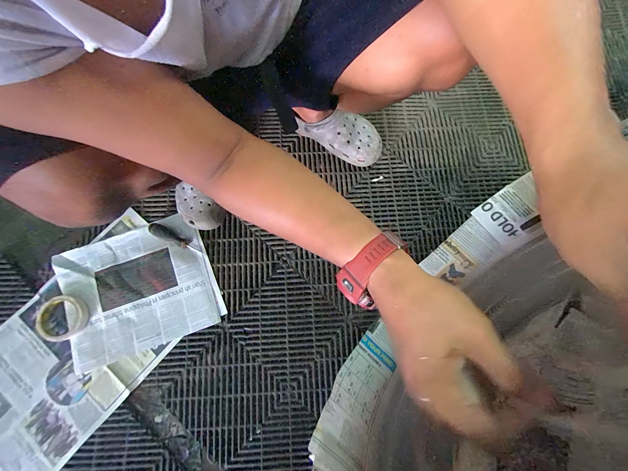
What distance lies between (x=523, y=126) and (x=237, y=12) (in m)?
0.275

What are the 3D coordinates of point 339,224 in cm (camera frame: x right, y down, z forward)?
(2.5, -1.0, 26.5)

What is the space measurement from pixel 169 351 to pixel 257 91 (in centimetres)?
56.6

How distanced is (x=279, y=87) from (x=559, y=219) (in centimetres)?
36.5

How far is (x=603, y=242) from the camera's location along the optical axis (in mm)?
166

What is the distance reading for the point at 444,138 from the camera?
74.8 cm

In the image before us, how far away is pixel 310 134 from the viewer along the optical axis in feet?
2.241

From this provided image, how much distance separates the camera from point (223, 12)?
245 millimetres

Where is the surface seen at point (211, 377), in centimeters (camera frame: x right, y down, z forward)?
(-22.6, 31.4, 59.1)

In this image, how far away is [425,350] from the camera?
7.58 inches

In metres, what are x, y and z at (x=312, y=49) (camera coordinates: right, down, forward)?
(-0.002, -0.262, 0.377)

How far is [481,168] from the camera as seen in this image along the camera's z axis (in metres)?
0.729

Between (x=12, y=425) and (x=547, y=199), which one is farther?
(x=12, y=425)

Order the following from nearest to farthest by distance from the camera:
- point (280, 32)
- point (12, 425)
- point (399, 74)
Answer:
1. point (399, 74)
2. point (280, 32)
3. point (12, 425)

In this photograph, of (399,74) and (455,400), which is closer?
(455,400)

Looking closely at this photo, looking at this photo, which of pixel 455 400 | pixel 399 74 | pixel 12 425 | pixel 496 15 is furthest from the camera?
pixel 12 425

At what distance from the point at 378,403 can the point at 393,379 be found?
44 mm

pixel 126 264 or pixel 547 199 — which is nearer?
pixel 547 199

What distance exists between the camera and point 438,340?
0.190 m

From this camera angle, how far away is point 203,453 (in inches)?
22.02

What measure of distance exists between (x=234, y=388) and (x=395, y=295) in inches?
20.60

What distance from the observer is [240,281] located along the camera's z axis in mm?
637

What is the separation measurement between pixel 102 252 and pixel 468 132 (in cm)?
99.5
